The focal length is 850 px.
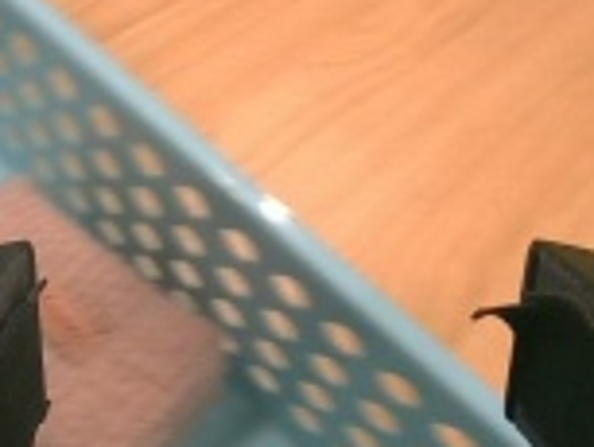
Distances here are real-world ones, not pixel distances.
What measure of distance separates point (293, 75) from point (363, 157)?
4.1 cm

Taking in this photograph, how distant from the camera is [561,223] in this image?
0.921ft

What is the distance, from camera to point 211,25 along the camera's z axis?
31.1 centimetres

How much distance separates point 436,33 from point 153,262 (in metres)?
0.154

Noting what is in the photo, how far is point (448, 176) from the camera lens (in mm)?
286

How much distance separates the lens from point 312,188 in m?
0.278

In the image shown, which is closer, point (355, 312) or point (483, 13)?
point (355, 312)

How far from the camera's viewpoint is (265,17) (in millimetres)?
316

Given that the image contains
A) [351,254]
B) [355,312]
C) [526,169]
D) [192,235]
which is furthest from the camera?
[526,169]

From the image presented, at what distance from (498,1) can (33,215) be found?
200mm

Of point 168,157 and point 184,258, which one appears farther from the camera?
point 184,258

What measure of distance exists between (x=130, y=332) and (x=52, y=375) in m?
0.021

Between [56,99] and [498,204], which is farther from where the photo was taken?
[498,204]

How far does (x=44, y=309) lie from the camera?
20.0 centimetres

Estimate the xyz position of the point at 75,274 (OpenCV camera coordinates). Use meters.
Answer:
(-0.055, 0.013, 0.206)

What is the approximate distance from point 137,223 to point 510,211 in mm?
128

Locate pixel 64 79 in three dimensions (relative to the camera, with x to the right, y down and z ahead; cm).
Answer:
(-5.4, -3.3, 19.6)

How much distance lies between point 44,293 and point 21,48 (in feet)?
0.194

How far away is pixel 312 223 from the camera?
270mm

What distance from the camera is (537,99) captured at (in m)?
0.308

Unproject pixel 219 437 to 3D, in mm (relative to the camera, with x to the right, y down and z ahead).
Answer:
(-22, 59, 227)

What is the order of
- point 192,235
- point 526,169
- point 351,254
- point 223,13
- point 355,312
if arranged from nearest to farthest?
point 355,312 < point 192,235 < point 351,254 < point 526,169 < point 223,13

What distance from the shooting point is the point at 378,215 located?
0.901 ft
